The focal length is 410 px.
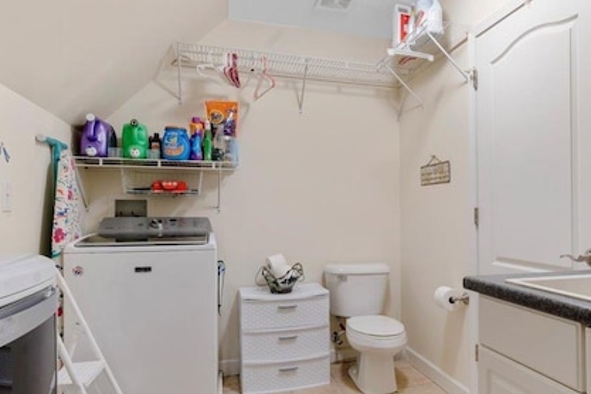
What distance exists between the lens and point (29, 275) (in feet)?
4.33

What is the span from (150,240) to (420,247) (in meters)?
1.70

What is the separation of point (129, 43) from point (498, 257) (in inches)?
83.6

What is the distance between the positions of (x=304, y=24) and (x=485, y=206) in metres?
1.81

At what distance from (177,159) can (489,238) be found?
6.10 feet

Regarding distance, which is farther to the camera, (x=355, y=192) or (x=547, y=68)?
(x=355, y=192)

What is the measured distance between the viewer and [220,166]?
269cm

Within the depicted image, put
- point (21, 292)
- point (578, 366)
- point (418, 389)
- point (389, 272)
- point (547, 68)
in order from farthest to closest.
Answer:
point (389, 272) > point (418, 389) > point (547, 68) > point (21, 292) > point (578, 366)

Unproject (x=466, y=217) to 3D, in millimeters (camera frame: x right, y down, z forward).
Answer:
(972, 116, 2196)

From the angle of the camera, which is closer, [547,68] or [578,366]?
[578,366]

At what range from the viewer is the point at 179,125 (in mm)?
2910

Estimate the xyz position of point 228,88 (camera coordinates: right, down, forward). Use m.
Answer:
(-0.44, -0.74, 2.95)

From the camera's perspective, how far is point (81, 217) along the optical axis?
2638mm

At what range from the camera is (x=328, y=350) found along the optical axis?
2.62 m

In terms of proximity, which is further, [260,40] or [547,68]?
[260,40]

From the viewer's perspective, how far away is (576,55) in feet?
4.83

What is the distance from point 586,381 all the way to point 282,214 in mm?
2329

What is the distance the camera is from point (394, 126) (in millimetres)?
3146

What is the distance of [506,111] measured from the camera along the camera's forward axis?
1874 millimetres

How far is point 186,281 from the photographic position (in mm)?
2169

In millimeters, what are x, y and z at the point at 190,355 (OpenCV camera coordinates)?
(-517, 804, 2157)

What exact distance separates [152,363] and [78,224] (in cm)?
90

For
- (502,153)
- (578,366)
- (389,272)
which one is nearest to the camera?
(578,366)
